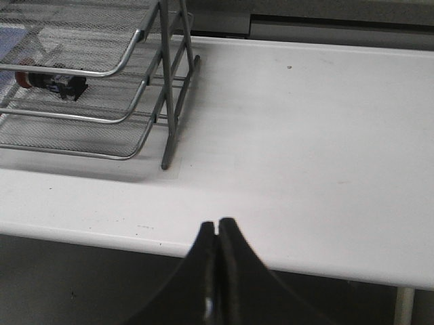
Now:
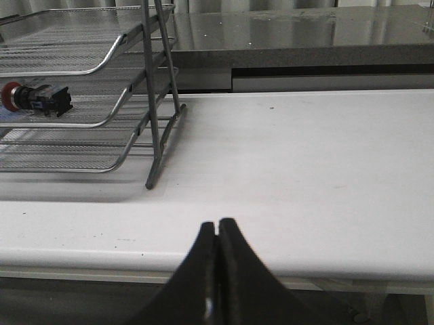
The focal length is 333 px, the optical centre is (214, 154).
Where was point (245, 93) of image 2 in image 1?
[263, 42]
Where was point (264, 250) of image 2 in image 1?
[266, 248]
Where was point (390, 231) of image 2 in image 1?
[381, 238]
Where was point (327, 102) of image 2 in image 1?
[348, 64]
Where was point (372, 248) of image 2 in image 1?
[361, 254]
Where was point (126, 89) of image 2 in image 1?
[143, 81]
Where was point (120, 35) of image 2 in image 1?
[137, 32]
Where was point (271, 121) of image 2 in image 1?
[287, 87]
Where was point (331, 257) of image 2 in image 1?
[323, 261]
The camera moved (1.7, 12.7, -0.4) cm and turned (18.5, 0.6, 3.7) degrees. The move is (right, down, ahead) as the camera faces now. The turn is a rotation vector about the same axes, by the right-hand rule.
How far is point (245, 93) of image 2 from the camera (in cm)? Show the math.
In image 1: (263, 42)
Lens distortion: small
Corrected for the turn = (263, 42) rotated by (-18.5, -0.6, -3.7) degrees = (253, 151)
Disparity in y = 151 - 93 = 58 px
Pixels from centre = 151 - 154 = -3 px
Depth = (focal length * move down - pixels from centre * move ahead) / disparity = (333 * 12.7 - (-3) * (-0.4)) / 58 = (4229.1 - 1.2) / 58 = 4227.9 / 58 = 72.9 cm
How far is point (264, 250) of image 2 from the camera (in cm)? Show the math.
In image 1: (266, 248)
Lens distortion: small
Corrected for the turn = (266, 248) rotated by (-18.5, -0.6, -3.7) degrees = (281, 376)
Disparity in y = 376 - 250 = 126 px
Pixels from centre = 376 - 154 = 222 px
Depth = (focal length * move down - pixels from centre * move ahead) / disparity = (333 * 12.7 - 222 * (-0.4)) / 126 = (4229.1 - (-88.8)) / 126 = 4317.9 / 126 = 34.3 cm
